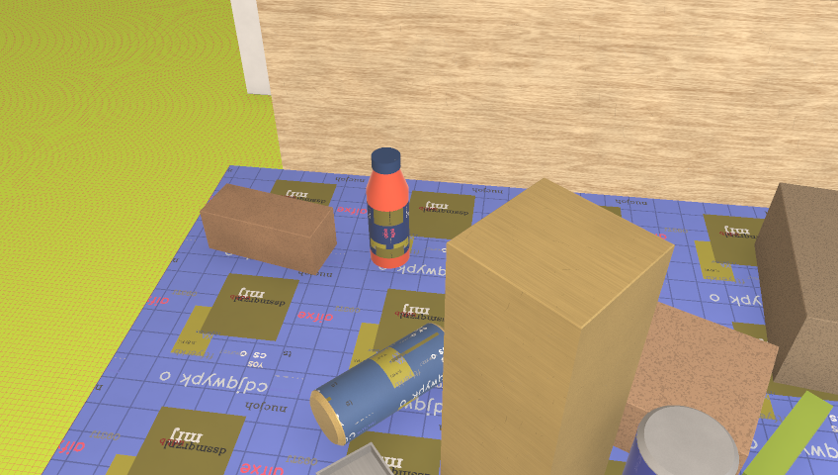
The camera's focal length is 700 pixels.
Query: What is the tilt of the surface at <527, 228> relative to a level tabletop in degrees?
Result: 0
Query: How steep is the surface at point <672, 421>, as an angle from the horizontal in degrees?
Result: 0
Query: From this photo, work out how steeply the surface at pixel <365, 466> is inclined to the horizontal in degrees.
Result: 0
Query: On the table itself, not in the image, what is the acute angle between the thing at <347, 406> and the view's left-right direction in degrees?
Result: 38
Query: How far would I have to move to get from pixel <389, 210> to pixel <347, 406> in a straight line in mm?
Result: 224
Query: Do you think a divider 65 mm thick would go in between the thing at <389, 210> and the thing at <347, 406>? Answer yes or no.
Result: yes
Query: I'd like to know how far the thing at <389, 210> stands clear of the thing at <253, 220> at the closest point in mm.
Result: 42
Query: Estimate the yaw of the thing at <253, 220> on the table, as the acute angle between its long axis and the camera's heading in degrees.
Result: 70
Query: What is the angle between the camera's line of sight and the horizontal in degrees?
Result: 40
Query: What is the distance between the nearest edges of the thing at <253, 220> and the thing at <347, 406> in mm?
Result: 156
